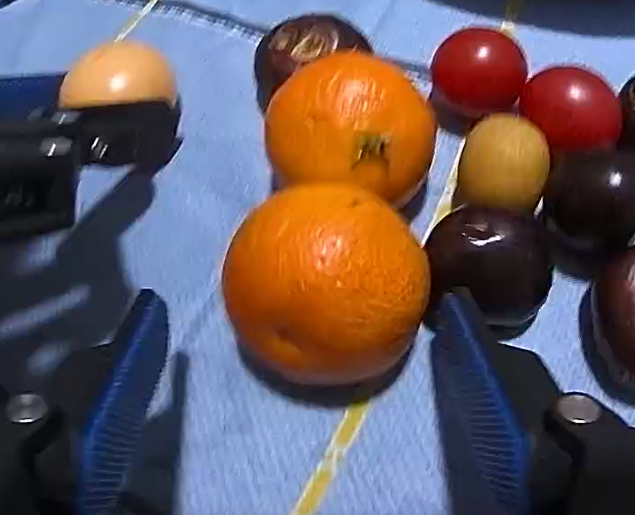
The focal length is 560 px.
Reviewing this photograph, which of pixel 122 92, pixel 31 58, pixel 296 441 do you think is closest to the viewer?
pixel 296 441

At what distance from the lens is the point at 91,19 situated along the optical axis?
233mm

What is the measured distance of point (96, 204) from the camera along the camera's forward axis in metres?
0.179

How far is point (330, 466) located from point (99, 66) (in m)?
0.142

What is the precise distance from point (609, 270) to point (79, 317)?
0.489 feet

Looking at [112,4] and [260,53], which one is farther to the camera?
[112,4]

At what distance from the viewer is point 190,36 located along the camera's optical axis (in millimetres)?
213

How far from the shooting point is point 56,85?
0.583 ft

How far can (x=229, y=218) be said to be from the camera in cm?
16.8

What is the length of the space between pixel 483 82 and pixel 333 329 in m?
0.088

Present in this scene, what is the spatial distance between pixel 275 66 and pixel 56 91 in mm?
81

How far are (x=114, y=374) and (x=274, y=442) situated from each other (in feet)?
0.195

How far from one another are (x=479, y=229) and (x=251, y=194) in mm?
75

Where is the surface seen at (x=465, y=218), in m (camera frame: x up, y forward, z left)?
(0.009, 0.128, -0.035)

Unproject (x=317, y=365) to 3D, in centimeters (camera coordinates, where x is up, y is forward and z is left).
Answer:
(-2.4, 12.0, 0.0)

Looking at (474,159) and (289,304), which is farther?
(474,159)

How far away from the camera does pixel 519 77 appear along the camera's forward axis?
0.502 ft

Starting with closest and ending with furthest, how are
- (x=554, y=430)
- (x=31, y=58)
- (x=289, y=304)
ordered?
(x=554, y=430)
(x=289, y=304)
(x=31, y=58)

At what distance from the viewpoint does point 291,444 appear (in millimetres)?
135

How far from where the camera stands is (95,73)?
0.167 m

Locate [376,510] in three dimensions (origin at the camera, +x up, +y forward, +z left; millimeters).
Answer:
(-61, 124, -14)

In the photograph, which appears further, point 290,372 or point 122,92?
point 122,92

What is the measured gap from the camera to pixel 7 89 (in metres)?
0.164
